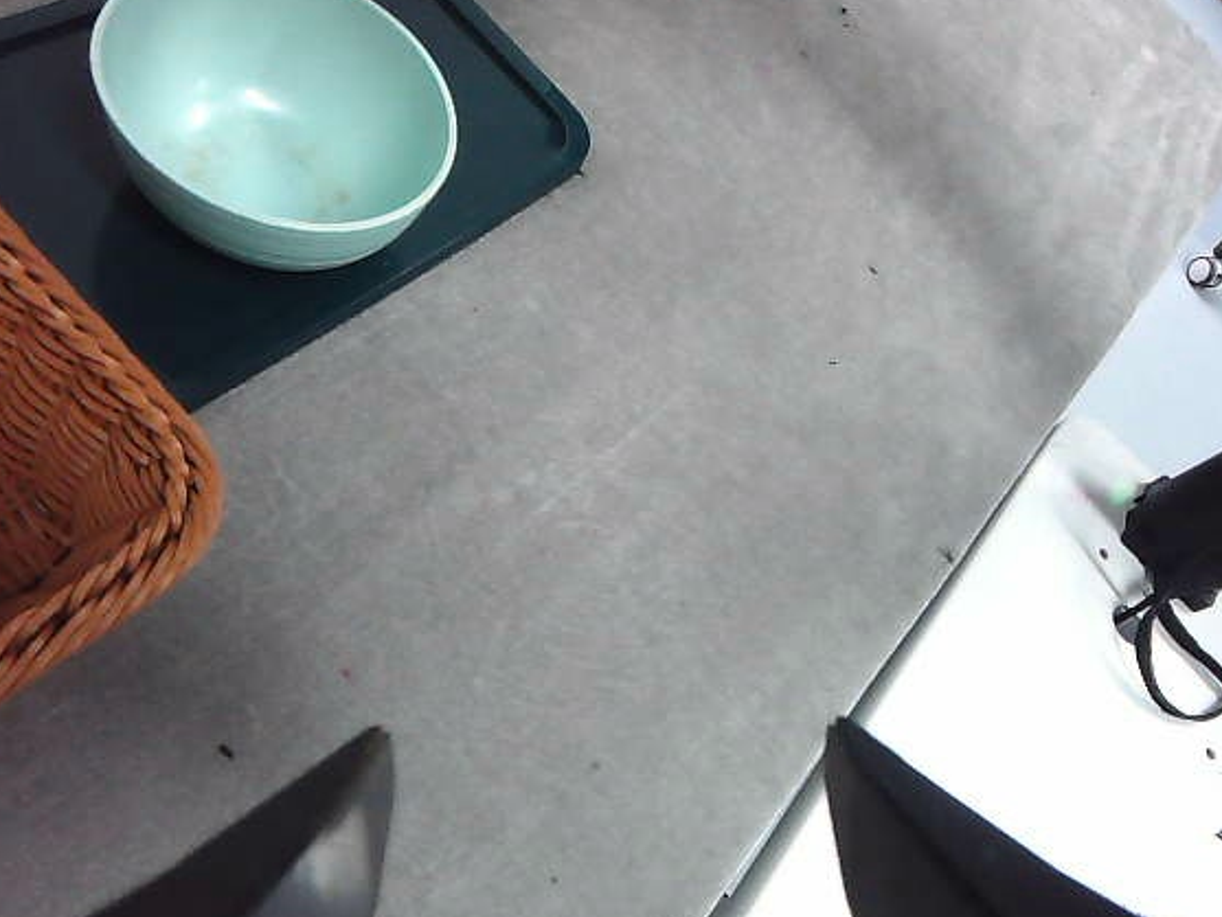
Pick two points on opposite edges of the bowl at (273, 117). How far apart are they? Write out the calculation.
Actual span ≈ 11.7 cm
Edges: (108, 128), (457, 128)
Span in the image = 457 − 108 = 349 px
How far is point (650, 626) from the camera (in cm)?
38.6
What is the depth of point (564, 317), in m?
0.432
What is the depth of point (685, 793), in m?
0.364
